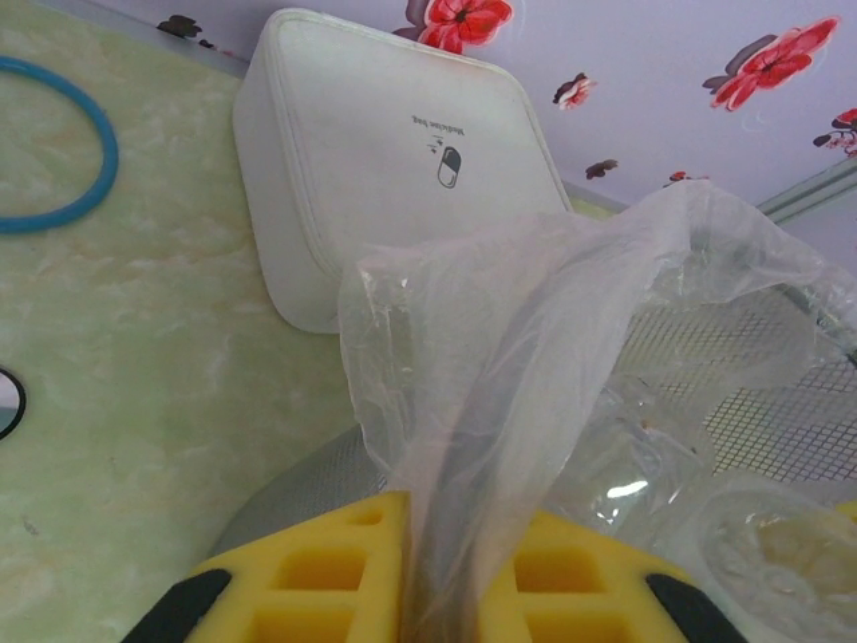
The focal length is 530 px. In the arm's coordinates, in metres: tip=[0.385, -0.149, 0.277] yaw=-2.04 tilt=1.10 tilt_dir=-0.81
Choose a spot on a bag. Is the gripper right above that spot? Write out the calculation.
Bag: at (536, 350)
Where the gripper would land: (434, 485)
Offset right in the image ≈ 0.007 m
Offset up in the image ≈ 0.021 m
Image right, in the arm's axes = (cos(yaw), sin(yaw)) = (cos(-2.04), sin(-2.04)) = (-0.452, -0.892)
Image up, in the arm's axes = (-sin(yaw), cos(yaw)) = (0.892, -0.452)
Move = offset right × image right + offset up × image up = 0.007 × (-0.452, -0.892) + 0.021 × (0.892, -0.452) = (0.016, -0.016) m
New position = tip + move = (0.385, -0.149) + (0.016, -0.016) = (0.401, -0.165) m
Length of the move = √(0.016² + (-0.016)²) = 0.023 m
Lined up (within 0.02 m)? 0.023 ≥ 0.02, so no
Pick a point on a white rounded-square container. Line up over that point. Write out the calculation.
White rounded-square container: at (388, 146)
Where the gripper would land: (434, 485)
Offset right in the image ≈ 0.066 m, after correcting for the viewing angle (in raw pixels, the point is left of the landing spot)
Offset up in the image ≈ 0.264 m
Image right, in the arm's axes = (cos(yaw), sin(yaw)) = (cos(-2.04), sin(-2.04)) = (-0.452, -0.892)
Image up, in the arm's axes = (-sin(yaw), cos(yaw)) = (0.892, -0.452)
Move = offset right × image right + offset up × image up = 0.066 × (-0.452, -0.892) + 0.264 × (0.892, -0.452) = (0.206, -0.178) m
New position = tip + move = (0.385, -0.149) + (0.206, -0.178) = (0.591, -0.327) m
Length of the move = √(0.206² + (-0.178)²) = 0.272 m
Lined up to begin with (within 0.02 m)? 0.272 ≥ 0.02, so no
